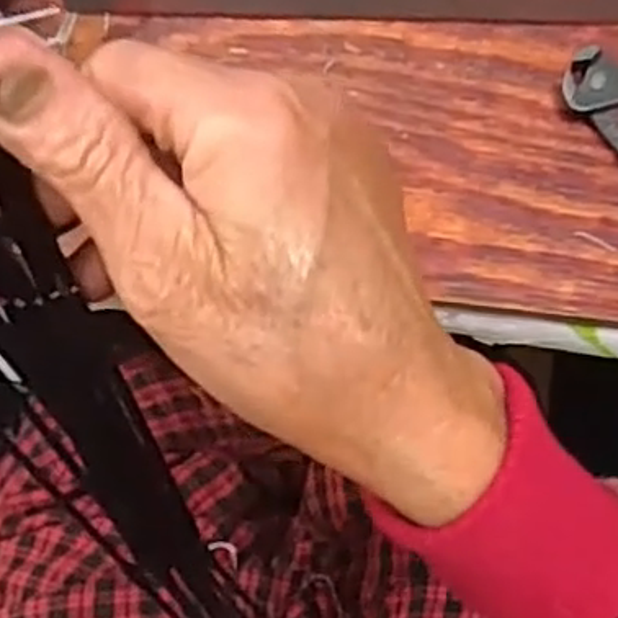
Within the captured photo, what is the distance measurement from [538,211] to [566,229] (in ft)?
0.05

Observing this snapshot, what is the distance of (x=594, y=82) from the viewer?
433 millimetres

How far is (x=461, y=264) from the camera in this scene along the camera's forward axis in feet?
1.40

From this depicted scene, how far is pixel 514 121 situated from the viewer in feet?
1.46

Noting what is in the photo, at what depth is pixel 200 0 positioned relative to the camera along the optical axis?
1.480 ft

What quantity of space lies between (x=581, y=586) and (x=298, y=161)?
0.13m

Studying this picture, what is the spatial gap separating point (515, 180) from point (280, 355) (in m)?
0.24

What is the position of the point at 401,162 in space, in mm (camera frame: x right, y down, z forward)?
(42, -64, 439)

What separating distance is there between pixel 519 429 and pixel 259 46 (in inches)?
10.62

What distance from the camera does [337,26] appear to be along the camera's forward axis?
45.5 centimetres

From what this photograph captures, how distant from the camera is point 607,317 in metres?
0.42

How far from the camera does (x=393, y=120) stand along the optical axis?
443 mm

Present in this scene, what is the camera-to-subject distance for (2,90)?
0.21 m

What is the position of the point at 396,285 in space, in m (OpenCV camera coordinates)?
(0.021, -0.005, 0.233)

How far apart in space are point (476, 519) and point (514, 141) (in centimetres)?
25.3

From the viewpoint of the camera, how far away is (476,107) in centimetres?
44.7

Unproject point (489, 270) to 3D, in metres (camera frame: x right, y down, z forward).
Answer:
(0.080, -0.017, 0.426)
